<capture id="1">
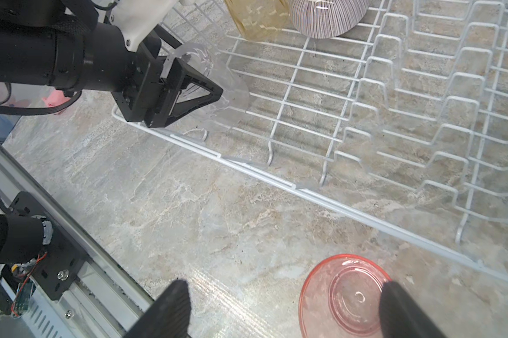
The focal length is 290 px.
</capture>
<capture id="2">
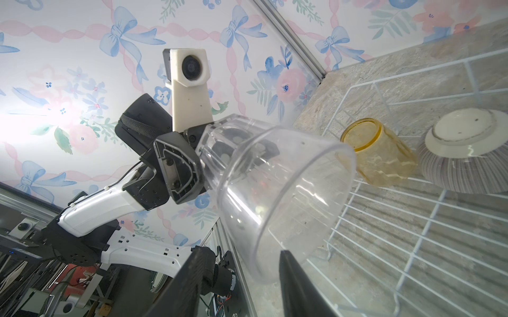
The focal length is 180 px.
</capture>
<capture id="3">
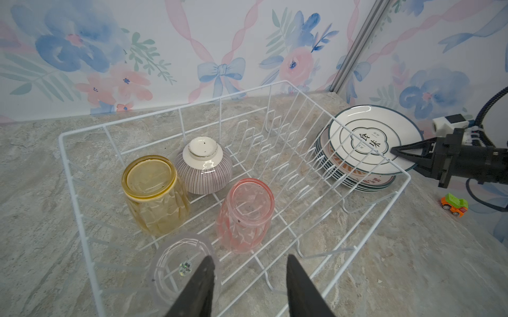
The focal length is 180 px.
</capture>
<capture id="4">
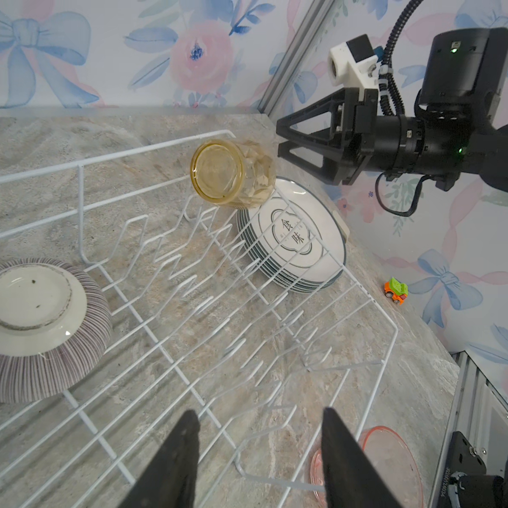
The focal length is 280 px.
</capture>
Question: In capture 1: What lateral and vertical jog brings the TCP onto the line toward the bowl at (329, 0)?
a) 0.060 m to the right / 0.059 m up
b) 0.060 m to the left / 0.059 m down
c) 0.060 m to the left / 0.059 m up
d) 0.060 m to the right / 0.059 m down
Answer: a

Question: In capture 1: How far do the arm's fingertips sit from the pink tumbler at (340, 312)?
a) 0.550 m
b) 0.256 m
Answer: b

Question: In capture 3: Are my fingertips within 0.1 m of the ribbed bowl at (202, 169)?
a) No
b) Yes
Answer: a

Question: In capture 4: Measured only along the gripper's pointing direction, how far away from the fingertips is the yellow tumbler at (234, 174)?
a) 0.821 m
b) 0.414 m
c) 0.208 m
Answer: c

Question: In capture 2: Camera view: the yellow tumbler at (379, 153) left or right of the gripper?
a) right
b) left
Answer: a

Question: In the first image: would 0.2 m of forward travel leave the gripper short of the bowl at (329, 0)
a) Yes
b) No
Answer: a

